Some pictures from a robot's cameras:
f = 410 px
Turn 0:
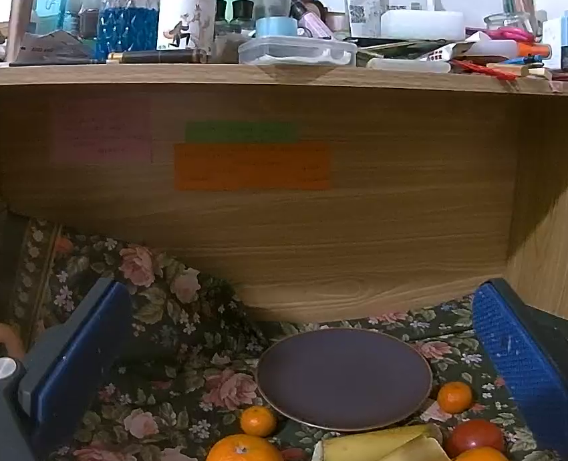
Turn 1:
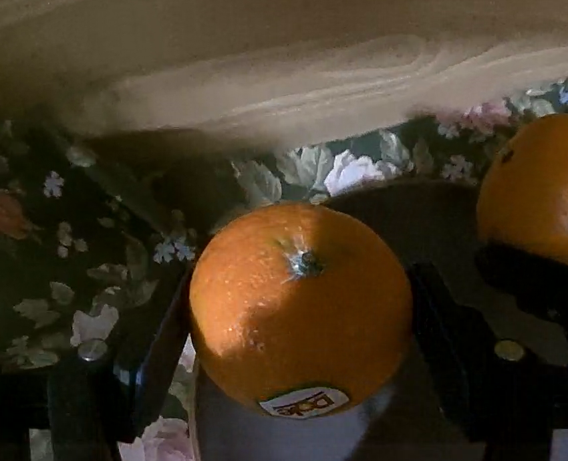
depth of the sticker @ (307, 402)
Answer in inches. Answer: 3.6
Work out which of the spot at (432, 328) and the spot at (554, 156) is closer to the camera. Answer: spot at (432, 328)
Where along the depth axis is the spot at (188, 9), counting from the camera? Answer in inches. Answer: 6.1
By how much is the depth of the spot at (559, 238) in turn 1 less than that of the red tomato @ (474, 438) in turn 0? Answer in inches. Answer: 7.0
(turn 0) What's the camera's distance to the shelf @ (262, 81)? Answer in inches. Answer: 11.6
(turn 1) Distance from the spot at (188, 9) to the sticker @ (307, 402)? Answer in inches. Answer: 6.1
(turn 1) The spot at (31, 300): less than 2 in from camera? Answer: no
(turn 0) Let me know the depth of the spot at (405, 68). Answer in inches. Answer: 12.3
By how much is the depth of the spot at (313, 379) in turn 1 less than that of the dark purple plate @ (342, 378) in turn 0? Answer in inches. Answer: 14.6
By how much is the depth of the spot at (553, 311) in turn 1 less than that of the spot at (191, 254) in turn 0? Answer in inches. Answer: 17.6
